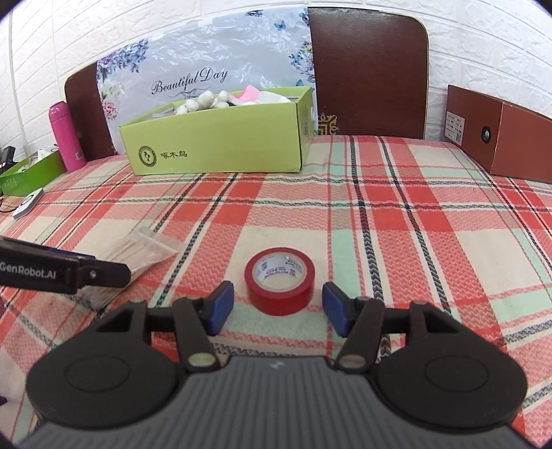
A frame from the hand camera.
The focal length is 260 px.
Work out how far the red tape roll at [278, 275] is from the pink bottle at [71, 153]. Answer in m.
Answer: 0.657 meters.
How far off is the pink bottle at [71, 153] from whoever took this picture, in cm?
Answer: 48.9 centimeters.
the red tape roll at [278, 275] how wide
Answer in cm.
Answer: 4.2 centimeters.
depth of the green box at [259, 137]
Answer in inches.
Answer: 11.5 inches.
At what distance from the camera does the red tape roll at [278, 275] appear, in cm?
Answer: 17.0 centimeters.
